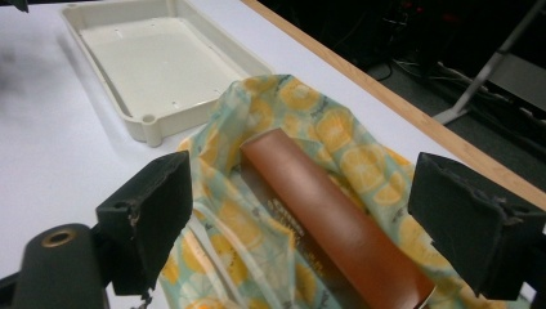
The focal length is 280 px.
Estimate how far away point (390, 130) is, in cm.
40.5
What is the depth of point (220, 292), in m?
0.209
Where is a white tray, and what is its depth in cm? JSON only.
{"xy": [165, 58], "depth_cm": 44.3}
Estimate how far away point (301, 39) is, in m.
0.602
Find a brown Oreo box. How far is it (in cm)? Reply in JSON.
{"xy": [372, 278], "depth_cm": 19.6}
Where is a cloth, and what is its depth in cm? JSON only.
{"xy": [236, 267], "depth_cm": 22.3}
